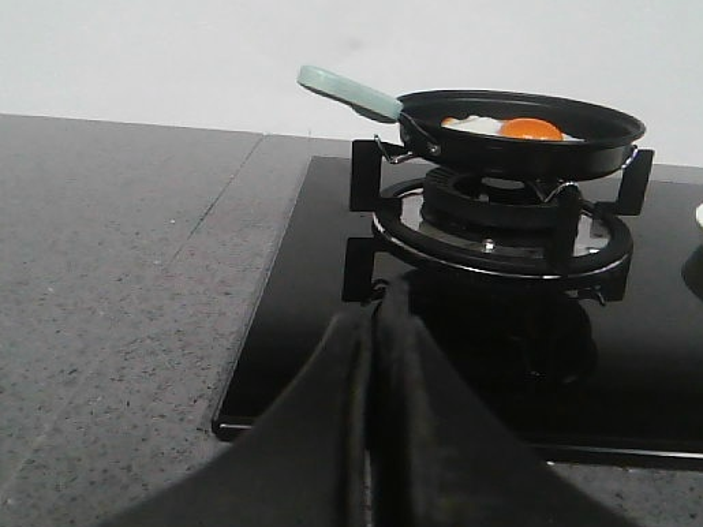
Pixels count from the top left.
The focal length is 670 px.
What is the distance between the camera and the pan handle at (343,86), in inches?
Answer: Around 13.6 inches.
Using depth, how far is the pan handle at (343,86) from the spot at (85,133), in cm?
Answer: approx 41.8 centimetres
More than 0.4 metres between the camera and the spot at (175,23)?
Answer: yes
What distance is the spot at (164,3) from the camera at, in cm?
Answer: Close to 66.6 centimetres.
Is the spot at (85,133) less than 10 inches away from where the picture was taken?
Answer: no
